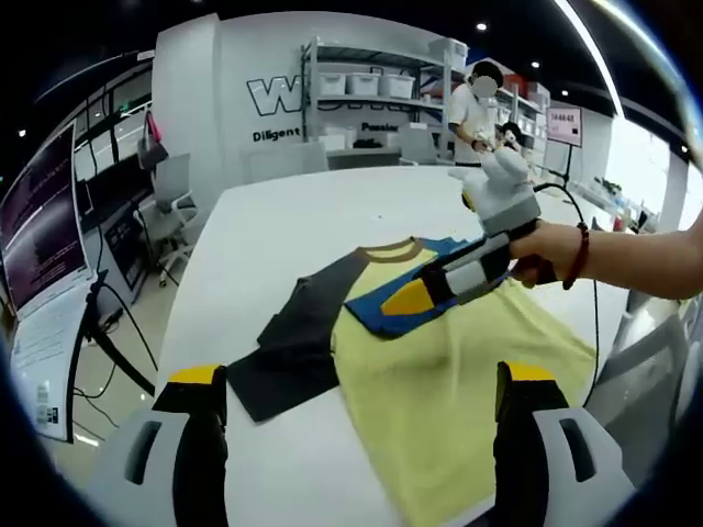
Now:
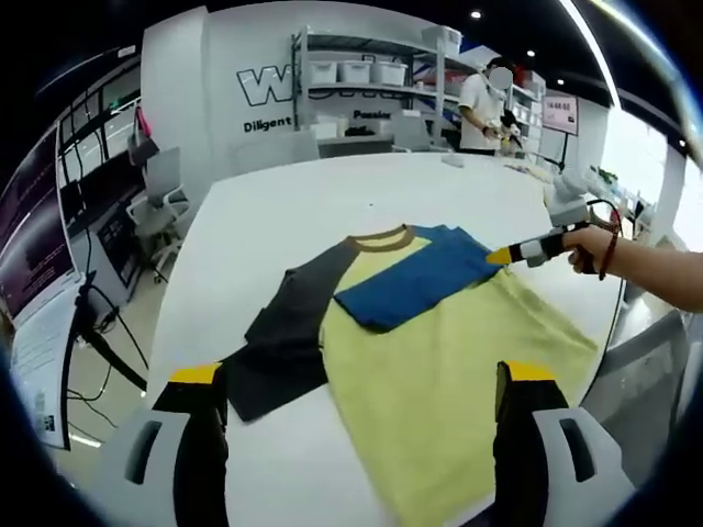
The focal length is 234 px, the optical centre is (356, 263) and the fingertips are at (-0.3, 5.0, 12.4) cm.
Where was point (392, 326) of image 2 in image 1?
[401, 333]
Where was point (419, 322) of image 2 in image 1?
[427, 329]
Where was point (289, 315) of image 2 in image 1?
[301, 321]
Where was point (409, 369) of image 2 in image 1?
[417, 373]
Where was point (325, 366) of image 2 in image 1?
[337, 370]
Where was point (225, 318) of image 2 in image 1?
[236, 323]
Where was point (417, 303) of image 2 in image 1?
[425, 311]
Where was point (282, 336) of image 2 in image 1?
[295, 341]
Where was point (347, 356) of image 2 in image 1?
[358, 360]
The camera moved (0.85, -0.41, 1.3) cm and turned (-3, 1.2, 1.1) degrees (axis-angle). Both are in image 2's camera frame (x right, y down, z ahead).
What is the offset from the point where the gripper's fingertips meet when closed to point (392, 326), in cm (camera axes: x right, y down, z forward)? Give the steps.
Same point in image 1: (401, 333)
Lens distortion: small
Corrected for the turn = (401, 333) rotated by (3, -1.2, -1.1) degrees = (397, 319)
Parallax in y = 319 − 326 = -7 px, too small to triangulate
Depth ≈ 27.7 cm
Right of the camera ≈ 4.4 cm
Down from the camera ≈ 7.7 cm
From the fingertips = (right, down, depth) − fingertips = (4.4, 7.7, 27.7) − (-0.3, 5.0, 12.4) = (4.7, 2.7, 15.3) cm
Would closing now pinch that exact spot? no
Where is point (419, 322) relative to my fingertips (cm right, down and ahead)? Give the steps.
Same point in image 1: (427, 329)
Lens distortion: small
Corrected for the turn = (427, 329) rotated by (3, -1.2, -1.1) degrees = (422, 314)
Parallax in y = 314 − 322 = -8 px, too small to triangulate
Depth ≈ 28.2 cm
Right of the camera ≈ 7.9 cm
Down from the camera ≈ 7.4 cm
From the fingertips = (right, down, depth) − fingertips = (7.9, 7.4, 28.2) − (-0.3, 5.0, 12.4) = (8.2, 2.4, 15.8) cm
Would closing now pinch that exact spot? no
